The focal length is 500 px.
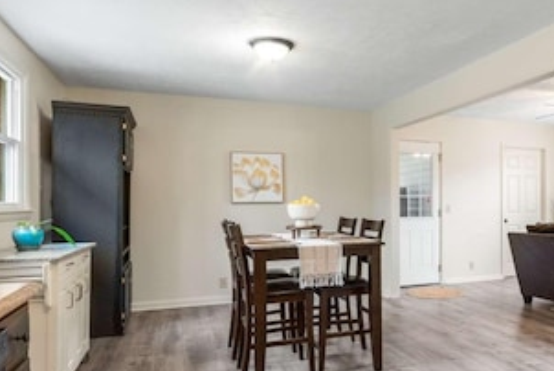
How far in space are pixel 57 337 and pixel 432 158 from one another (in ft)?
16.9

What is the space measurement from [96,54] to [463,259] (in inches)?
202

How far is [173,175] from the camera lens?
602cm

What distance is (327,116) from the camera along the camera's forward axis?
21.1ft

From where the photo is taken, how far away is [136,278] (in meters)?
5.88

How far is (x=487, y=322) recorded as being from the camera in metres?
4.43

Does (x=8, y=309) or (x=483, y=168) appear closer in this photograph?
(x=8, y=309)

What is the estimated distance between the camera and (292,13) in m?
3.35

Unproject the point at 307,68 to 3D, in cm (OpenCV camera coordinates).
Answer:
(32, -105, 466)

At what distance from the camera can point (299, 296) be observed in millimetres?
3404

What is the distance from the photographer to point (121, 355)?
13.5 feet

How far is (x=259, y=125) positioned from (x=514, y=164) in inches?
152

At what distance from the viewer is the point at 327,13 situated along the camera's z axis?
331 centimetres

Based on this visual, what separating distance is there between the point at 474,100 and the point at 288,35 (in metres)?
1.70

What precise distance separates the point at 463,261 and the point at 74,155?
4.99m

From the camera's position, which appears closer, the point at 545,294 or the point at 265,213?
the point at 545,294

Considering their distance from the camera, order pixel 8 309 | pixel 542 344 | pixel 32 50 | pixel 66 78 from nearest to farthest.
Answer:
pixel 8 309, pixel 542 344, pixel 32 50, pixel 66 78

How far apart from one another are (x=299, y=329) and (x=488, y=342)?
5.07 feet

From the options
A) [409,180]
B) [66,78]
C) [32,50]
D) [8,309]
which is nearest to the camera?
[8,309]

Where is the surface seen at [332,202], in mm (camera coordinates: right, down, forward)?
(752, 228, 6363)

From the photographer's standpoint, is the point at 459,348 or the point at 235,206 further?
the point at 235,206

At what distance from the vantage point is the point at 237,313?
3959 mm

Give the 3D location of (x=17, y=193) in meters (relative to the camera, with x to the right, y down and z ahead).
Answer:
(-1.89, 0.08, 4.35)
